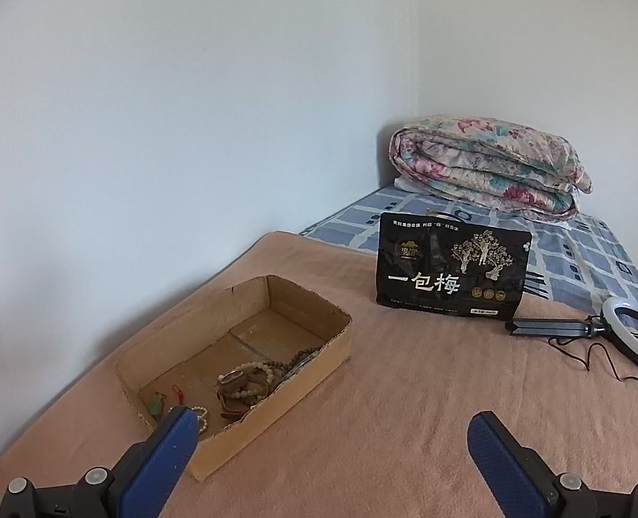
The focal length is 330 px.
**Question:** Check if the black bag @ (x=452, y=269) is closer to camera than the point at (x=573, y=444).
**Answer:** no

**Question:** Tell me the distance from the viewpoint to the pink blanket @ (x=407, y=475).
**Answer:** It's about 24.9 centimeters away.

**Question:** whats closer to the camera the point at (x=281, y=481) or the point at (x=405, y=77)
**Answer:** The point at (x=281, y=481), I think.

